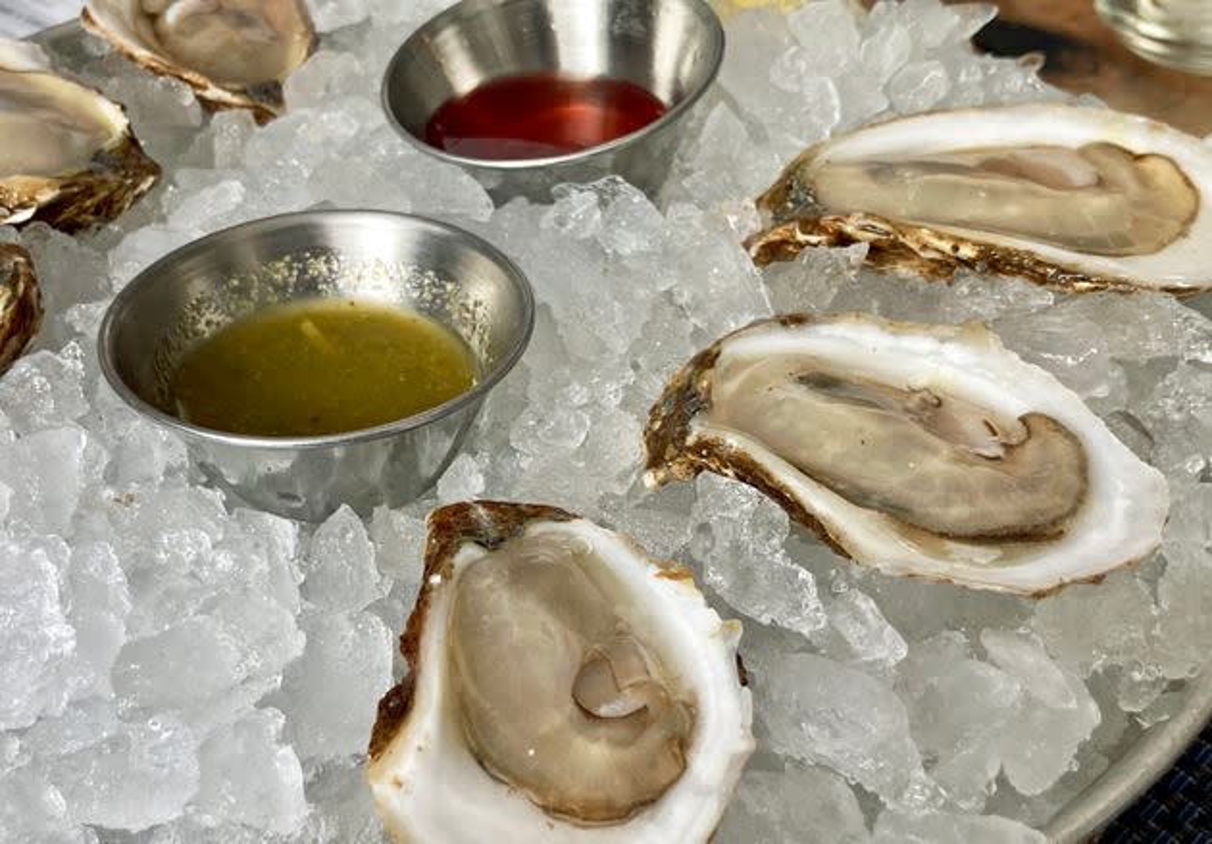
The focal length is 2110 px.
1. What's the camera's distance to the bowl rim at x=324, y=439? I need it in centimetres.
It's roughly 29.9 cm from the lens.
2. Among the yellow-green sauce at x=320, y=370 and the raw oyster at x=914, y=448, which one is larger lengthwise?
It's the raw oyster.
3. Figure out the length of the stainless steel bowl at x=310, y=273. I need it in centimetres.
It comes to about 6.7 cm.
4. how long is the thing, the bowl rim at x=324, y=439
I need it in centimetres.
6.5 cm, roughly.
